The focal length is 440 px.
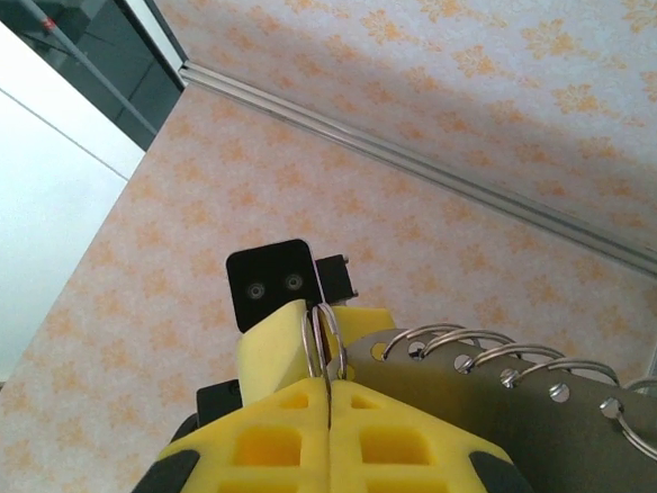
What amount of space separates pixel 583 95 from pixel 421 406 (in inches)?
20.03

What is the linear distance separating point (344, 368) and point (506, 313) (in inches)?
27.85

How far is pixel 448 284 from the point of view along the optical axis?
75.6cm

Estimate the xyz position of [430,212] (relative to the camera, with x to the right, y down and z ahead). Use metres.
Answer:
(0.183, -0.062, 0.785)

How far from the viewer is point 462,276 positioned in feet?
2.48

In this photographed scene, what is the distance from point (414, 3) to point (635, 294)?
23.64 inches

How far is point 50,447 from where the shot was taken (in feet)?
2.46

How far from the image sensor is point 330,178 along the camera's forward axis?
81.5 cm

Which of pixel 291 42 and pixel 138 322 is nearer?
pixel 291 42

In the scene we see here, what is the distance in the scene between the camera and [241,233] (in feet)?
2.64

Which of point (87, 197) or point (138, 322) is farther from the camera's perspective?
point (87, 197)

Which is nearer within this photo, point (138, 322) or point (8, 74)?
point (138, 322)

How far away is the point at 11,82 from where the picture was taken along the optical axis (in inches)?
66.12

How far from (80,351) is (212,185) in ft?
1.23

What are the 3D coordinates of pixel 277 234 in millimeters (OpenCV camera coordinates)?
(-92, -22, 800)

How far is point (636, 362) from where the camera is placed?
701mm

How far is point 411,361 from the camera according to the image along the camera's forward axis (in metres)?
0.10

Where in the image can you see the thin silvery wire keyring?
(335, 331)
